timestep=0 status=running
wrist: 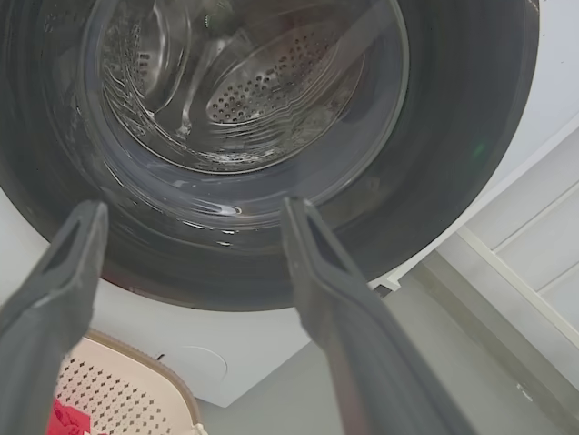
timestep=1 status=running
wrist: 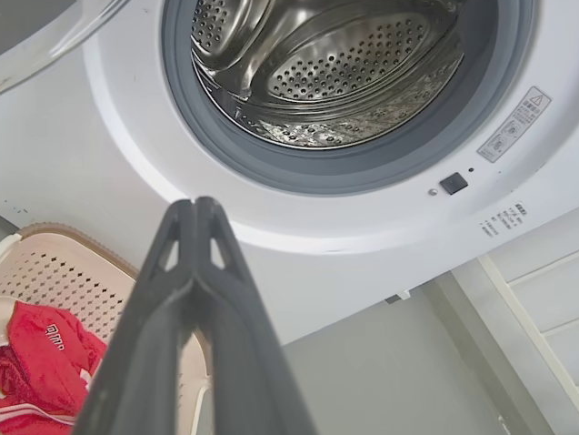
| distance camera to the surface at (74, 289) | 54.7cm |
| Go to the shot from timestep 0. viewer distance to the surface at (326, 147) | 50.5cm |
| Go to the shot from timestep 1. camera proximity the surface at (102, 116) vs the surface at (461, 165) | the surface at (102, 116) |
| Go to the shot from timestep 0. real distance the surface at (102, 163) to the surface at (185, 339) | 30.0cm |
